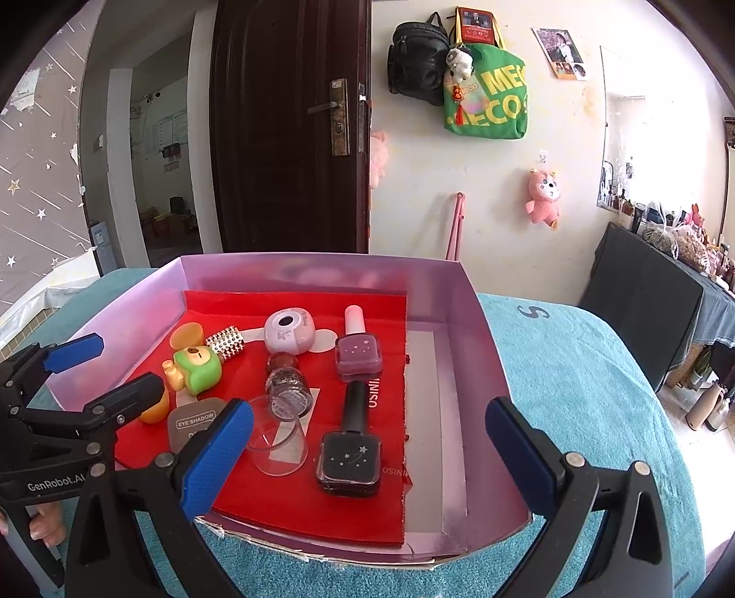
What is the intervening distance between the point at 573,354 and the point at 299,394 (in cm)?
26.1

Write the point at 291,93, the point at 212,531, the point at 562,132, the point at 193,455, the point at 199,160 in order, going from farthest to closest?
the point at 199,160 → the point at 562,132 → the point at 291,93 → the point at 212,531 → the point at 193,455

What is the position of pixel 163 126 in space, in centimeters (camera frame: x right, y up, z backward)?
(-321.8, 303.1, -271.2)

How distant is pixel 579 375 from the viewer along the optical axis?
0.206 metres

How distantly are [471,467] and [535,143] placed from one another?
4.079 feet

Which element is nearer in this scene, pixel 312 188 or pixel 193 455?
pixel 193 455

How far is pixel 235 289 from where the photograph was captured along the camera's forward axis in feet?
0.913

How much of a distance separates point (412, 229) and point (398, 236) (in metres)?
0.070

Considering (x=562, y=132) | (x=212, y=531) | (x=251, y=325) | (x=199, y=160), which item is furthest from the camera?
(x=199, y=160)

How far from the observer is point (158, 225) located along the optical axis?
321.9cm

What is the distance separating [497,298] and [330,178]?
71.9 cm

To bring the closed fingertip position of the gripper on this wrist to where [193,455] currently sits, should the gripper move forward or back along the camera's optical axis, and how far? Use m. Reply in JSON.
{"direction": "back", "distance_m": 0.065}

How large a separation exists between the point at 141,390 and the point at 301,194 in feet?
3.085

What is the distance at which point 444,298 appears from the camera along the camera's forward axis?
0.851ft

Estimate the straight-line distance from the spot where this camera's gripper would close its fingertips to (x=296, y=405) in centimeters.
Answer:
6.5

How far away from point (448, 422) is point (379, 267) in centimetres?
14.6

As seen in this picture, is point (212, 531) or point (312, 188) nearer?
point (212, 531)

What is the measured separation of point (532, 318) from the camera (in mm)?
288

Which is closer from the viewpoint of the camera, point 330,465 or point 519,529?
point 519,529

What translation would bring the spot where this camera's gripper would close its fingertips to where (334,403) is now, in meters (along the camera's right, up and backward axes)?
(-0.025, -0.022, -0.062)

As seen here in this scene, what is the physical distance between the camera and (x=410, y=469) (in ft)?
0.492

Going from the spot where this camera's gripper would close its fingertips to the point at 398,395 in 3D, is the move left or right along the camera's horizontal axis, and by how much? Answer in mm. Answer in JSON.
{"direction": "right", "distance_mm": 20}

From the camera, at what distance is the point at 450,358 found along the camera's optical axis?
23.3 centimetres

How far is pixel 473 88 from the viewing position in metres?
0.657

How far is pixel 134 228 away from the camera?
5.228ft

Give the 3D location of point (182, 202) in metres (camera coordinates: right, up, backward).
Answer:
(-2.858, 1.801, -3.345)

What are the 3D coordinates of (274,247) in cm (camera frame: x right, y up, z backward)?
(-39.3, 30.3, -110.4)
